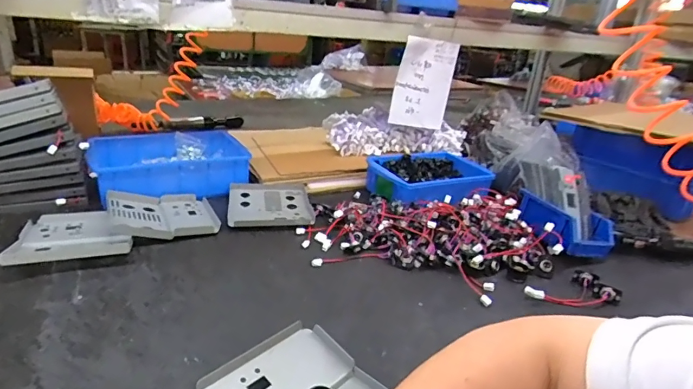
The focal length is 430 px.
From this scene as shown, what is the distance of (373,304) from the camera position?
0.599 m

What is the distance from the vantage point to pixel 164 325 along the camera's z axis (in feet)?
1.728

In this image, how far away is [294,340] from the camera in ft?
1.607

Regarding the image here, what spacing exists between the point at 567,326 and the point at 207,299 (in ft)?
1.448

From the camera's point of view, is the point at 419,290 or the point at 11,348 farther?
the point at 419,290

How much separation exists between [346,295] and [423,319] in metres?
0.111

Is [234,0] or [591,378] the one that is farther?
[234,0]

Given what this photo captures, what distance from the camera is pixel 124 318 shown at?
0.532 meters

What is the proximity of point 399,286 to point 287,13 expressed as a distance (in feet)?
1.949

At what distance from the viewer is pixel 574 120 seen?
1223 mm

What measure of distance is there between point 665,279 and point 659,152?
487mm

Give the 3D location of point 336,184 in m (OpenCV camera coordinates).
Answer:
(-0.023, -0.023, 0.982)

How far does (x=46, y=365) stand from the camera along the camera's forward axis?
17.87 inches

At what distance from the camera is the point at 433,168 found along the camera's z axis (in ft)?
3.439

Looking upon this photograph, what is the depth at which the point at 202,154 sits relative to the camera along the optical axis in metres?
0.992

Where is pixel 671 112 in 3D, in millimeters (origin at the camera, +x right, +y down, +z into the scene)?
(673, -170, 892)

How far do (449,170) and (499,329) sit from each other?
76.2cm

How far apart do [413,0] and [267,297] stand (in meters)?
0.790

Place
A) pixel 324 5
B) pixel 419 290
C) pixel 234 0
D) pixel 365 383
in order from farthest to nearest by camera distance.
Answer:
pixel 324 5 > pixel 234 0 > pixel 419 290 > pixel 365 383

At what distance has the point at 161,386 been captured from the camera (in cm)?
44.3

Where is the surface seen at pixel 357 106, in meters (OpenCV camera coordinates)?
(0.056, -0.468, 2.285)

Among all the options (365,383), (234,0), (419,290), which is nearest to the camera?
(365,383)

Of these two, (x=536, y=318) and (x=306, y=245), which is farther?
(x=306, y=245)
